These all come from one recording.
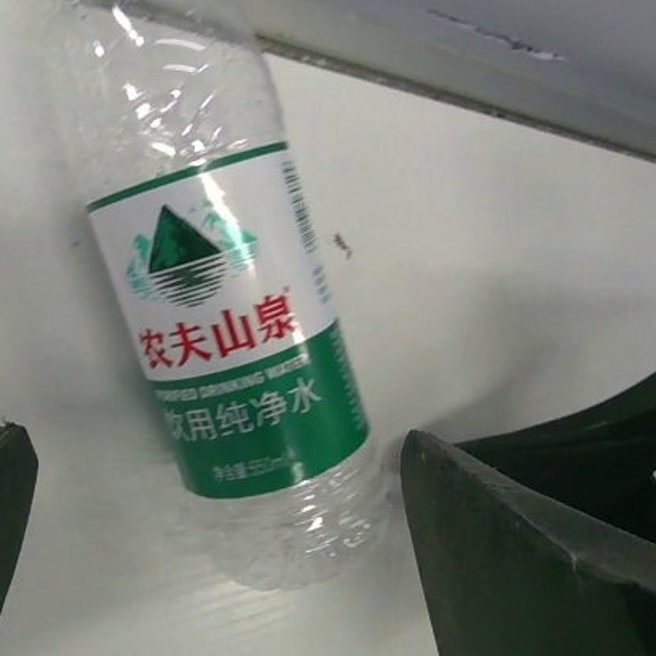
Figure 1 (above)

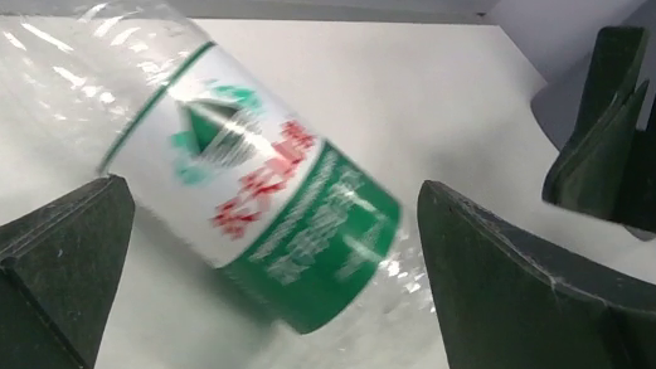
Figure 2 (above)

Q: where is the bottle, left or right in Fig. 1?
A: Left
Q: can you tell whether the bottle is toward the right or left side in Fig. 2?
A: Left
